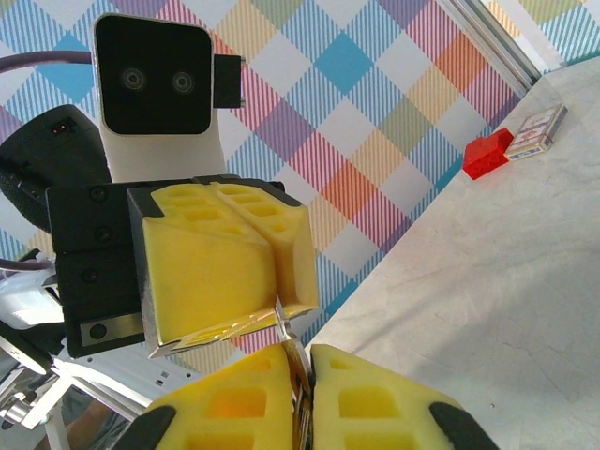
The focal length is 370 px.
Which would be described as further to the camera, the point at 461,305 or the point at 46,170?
the point at 461,305

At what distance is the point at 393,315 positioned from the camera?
53.9 centimetres

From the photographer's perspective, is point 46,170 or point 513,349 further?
point 513,349

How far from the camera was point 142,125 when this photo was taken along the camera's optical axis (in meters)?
0.145

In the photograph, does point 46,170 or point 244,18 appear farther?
point 244,18

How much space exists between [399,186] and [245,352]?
467 millimetres

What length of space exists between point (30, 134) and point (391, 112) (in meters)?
0.663

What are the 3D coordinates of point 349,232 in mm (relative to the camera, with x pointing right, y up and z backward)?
(109, -14, -754)

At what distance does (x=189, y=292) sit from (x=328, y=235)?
66.5 cm

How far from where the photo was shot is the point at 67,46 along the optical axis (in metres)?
0.638

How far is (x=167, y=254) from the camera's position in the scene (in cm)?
9.1

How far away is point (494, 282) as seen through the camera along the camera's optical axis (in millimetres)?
425

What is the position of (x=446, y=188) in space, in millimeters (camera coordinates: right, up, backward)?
(280, 69, -680)

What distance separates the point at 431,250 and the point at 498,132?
22.6 cm

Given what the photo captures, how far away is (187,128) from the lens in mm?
153

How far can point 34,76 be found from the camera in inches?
25.13

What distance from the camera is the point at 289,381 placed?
7.2 cm
